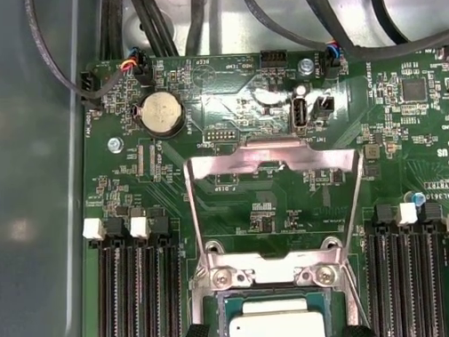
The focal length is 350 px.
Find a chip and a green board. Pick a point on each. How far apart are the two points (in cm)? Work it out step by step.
Chip: at (414, 91), depth ~ 17.1 cm
Green board: at (396, 106), depth ~ 17.0 cm
Difference across the image ~ 1.2 cm
Depth difference = 17.1 - 17.0 = 0.1 cm
Straight-line distance = sqrt(difference across the image**2 + depth difference**2) = sqrt(1.2**2 + 0.1**2) = 1.2 cm
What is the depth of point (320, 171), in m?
0.169
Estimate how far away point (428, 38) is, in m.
0.165
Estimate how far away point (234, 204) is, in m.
0.168
